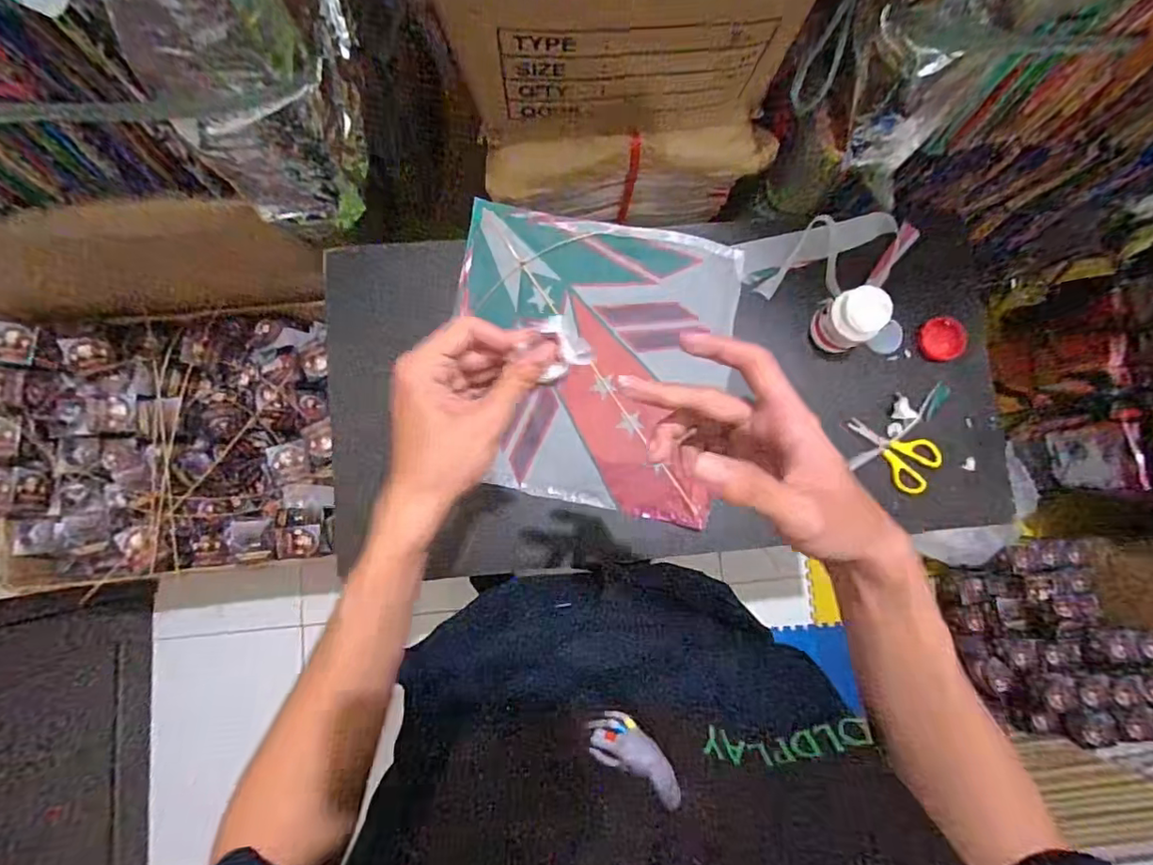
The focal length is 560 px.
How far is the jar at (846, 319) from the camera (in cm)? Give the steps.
Opposite edges: (813, 342), (889, 295)
Physical size: about 10.1 cm
Size in the image = sqrt((889 - 813)^2 + (342 - 295)^2) = 89 px
Distance = focal length * physical size / size in the image = 560 * 10.1 / 89 = 63.6 cm
